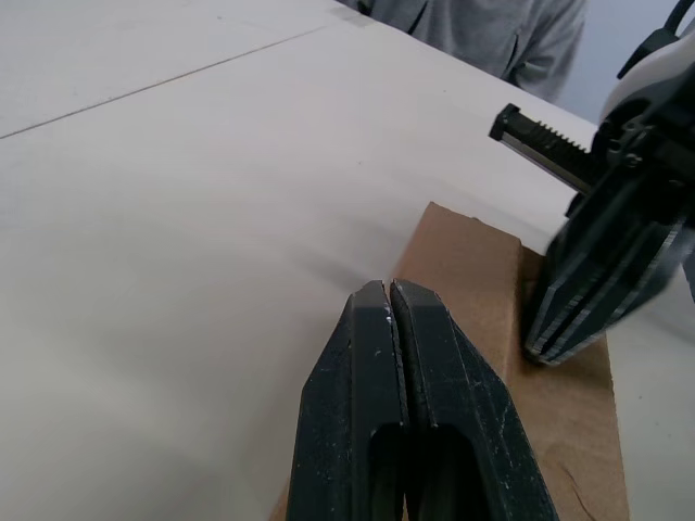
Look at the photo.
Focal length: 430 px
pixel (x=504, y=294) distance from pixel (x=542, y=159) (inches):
3
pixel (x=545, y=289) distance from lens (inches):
4
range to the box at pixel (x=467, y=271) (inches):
5
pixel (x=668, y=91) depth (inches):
5
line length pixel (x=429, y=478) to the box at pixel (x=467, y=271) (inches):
3
